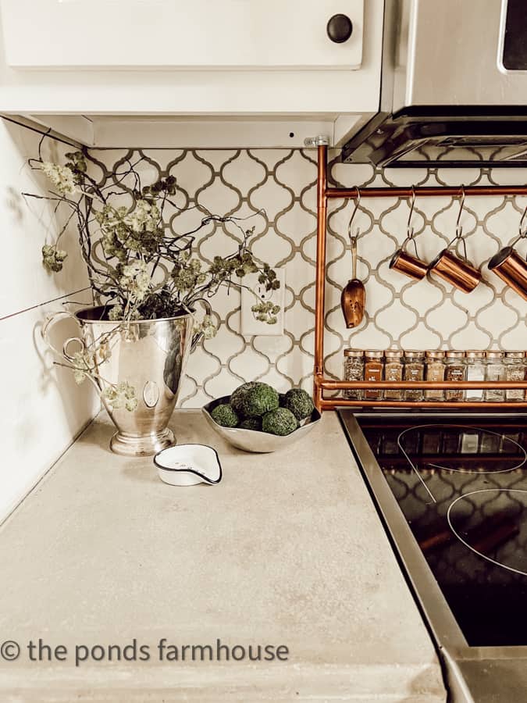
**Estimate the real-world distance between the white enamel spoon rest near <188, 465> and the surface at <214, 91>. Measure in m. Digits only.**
0.53

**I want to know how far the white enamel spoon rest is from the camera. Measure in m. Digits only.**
1.20

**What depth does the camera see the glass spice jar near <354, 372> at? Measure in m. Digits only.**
1.42

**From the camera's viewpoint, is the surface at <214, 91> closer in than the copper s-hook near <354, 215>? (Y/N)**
Y

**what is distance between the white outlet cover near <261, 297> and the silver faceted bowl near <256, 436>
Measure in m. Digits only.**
0.28

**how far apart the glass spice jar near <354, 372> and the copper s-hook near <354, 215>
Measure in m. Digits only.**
0.27

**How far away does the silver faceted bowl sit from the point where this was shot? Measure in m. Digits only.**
1.21

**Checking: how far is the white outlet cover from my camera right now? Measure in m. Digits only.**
1.39

